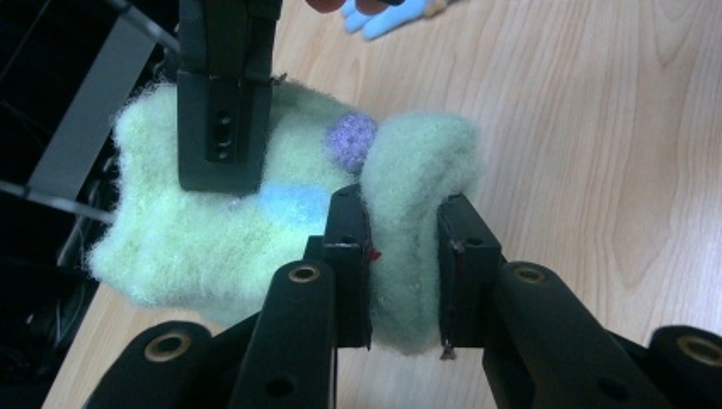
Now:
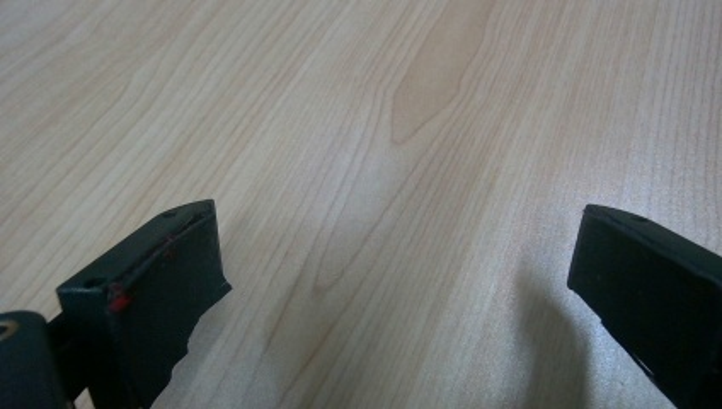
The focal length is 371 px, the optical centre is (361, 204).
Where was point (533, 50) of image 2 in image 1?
out of view
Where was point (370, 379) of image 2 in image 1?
out of view
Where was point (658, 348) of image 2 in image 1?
on the gripper
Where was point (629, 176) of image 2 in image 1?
out of view
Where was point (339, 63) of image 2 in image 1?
[555, 210]
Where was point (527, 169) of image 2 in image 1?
out of view
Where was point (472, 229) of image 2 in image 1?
out of view
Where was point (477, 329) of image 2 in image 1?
out of view
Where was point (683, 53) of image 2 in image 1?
out of view
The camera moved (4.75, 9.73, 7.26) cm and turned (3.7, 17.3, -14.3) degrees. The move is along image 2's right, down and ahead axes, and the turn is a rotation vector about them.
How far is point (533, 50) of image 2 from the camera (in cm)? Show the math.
Same point in image 1: out of view, so can't triangulate
Depth by eye ≈ 14.9 cm
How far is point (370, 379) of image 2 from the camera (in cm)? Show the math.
Same point in image 1: out of view, so can't triangulate
Depth by eye ≈ 9.9 cm
